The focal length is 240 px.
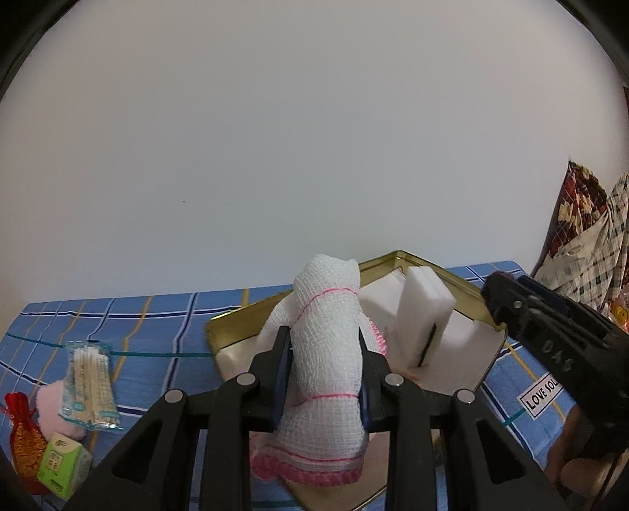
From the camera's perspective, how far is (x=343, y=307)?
0.341 feet

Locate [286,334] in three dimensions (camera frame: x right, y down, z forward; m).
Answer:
(-0.014, 0.030, 0.107)

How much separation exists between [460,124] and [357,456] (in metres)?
0.40

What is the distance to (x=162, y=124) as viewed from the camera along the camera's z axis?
0.678 ft

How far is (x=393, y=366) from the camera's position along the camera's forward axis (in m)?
0.21

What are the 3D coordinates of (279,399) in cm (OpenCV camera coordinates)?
(-1.3, 4.6, 7.6)

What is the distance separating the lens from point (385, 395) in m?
0.07

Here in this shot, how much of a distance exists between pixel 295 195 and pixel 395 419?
0.27m

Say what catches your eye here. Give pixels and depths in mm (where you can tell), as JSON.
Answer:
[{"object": "green box", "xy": [65, 464]}, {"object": "gold tin tray", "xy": [224, 320], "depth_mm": 204}, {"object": "red pouch", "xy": [21, 440]}, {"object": "blue checked cloth", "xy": [157, 326], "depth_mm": 251}]

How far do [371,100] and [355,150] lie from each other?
2.80 inches

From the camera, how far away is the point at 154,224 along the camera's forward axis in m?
0.26

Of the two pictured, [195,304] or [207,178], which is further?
[195,304]

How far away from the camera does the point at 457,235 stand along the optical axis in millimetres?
364

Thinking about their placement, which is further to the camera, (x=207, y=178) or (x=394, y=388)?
(x=207, y=178)

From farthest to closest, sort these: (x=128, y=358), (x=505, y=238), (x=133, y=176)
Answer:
(x=505, y=238)
(x=133, y=176)
(x=128, y=358)

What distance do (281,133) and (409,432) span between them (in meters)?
0.29

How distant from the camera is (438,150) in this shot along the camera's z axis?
0.941 ft

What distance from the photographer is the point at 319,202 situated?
297 mm
